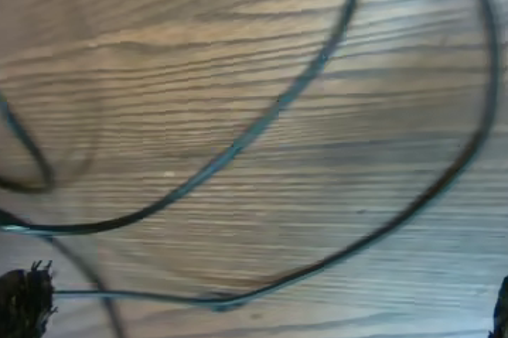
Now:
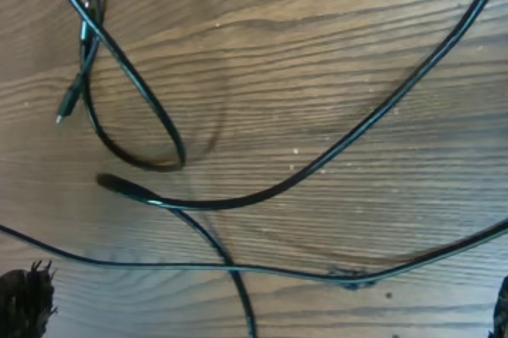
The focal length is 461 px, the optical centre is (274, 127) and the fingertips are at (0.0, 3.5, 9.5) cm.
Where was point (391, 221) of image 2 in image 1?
[257, 243]
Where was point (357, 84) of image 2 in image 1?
[226, 110]
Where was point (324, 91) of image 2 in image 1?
[196, 116]
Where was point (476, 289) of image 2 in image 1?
[333, 306]
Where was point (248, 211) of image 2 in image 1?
[120, 235]
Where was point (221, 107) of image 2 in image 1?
[96, 128]
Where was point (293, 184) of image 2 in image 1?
[161, 208]
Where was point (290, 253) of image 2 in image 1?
[162, 277]
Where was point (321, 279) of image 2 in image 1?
[191, 302]
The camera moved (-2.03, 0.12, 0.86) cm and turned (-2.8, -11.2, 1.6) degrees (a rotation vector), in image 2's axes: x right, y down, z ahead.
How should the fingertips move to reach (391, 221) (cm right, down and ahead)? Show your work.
Match in image 1: (257, 243)
Lens distortion: small
Corrected for the turn = (257, 243) rotated by (2.8, 11.2, -1.6) degrees = (350, 220)
Disparity in x = 350 − 391 = -41 px
Pixels from centre = 350 − 274 = 76 px
Depth = (focal length × move right − pixels from centre × move ahead) ÷ disparity = (461 × (-2.03) − 76 × 0.86) ÷ (-41) = (-935.83 − 65.36) ÷ (-41) = -1001.19 ÷ (-41) = 24.4 cm
Right of the camera = (x − centre x) × depth ÷ focal length = (391 − 274) × 24.4 ÷ 461 = 6.2 cm
Down from the camera = (y − centre y) × depth ÷ focal length = (221 − 127) × 24.4 ÷ 461 = 5.0 cm
From the fingertips = (right, down, depth) − fingertips = (6.2, 5.0, 24.4) − (0.0, 3.5, 9.5) = (6.2, 1.5, 14.9) cm
Between the fingers? no
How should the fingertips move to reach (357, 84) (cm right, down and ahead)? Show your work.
Match in image 1: (226, 110)
Lens distortion: small
Corrected for the turn = (226, 110) rotated by (2.8, 11.2, -1.6) degrees = (316, 87)
Disparity in x = 316 − 357 = -41 px
Pixels from centre = 316 − 274 = 42 px
Depth = (focal length × move right − pixels from centre × move ahead) ÷ disparity = (461 × (-2.03) − 42 × 0.86) ÷ (-41) = (-935.83 − 36.12) ÷ (-41) = -971.95 ÷ (-41) = 23.7 cm
Right of the camera = (x − centre x) × depth ÷ focal length = (357 − 274) × 23.7 ÷ 461 = 4.3 cm
Down from the camera = (y − centre y) × depth ÷ focal length = (84 − 127) × 23.7 ÷ 461 = -2.2 cm
From the fingertips = (right, down, depth) − fingertips = (4.3, -2.2, 23.7) − (0.0, 3.5, 9.5) = (4.3, -5.7, 14.2) cm
Between the fingers? no
